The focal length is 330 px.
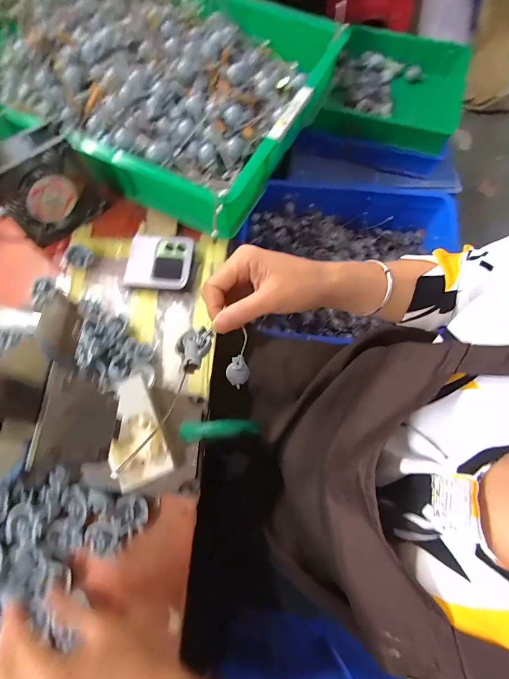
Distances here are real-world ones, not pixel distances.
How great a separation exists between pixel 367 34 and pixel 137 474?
149.3 cm

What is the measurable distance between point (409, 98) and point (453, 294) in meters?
1.349

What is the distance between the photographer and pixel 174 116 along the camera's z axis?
0.498m

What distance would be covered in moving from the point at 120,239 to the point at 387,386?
430mm

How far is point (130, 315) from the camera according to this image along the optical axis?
1.441 feet

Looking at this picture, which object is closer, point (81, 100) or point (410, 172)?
point (81, 100)

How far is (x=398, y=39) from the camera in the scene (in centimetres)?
122.8

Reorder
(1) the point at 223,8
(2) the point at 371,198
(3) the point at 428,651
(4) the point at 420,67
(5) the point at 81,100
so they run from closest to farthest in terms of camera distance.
1. (3) the point at 428,651
2. (5) the point at 81,100
3. (1) the point at 223,8
4. (2) the point at 371,198
5. (4) the point at 420,67

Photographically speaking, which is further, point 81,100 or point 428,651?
point 81,100

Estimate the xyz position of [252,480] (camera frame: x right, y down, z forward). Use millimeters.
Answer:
(-8, 217, 477)

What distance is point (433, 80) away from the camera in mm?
1290

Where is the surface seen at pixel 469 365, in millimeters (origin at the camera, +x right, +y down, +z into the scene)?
(140, 20, 226)

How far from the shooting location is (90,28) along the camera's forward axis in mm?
541

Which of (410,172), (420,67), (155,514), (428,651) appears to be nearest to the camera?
(428,651)

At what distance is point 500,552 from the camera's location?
181mm

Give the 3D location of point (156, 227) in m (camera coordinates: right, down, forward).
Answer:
(-0.149, -0.160, 0.483)

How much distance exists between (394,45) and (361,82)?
20.2 cm

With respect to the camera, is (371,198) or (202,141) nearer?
(202,141)

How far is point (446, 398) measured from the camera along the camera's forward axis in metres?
0.242

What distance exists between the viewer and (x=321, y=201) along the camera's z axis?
3.487 ft

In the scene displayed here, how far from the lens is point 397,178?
1.162 meters

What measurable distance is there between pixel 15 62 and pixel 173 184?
37.3 centimetres

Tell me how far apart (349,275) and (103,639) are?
1.207 ft
